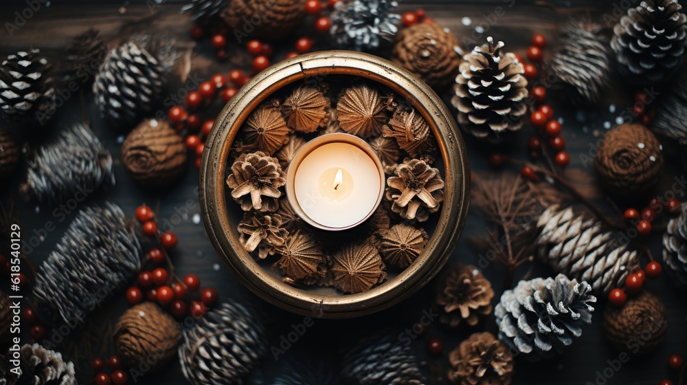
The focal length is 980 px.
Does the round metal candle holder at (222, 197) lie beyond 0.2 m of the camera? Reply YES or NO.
YES

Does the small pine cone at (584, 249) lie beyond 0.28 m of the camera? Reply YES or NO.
YES

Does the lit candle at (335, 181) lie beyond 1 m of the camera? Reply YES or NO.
NO

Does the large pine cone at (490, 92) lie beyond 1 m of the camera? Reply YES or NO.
NO

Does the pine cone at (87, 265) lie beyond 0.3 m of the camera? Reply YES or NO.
YES

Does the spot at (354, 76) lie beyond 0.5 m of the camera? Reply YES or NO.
YES

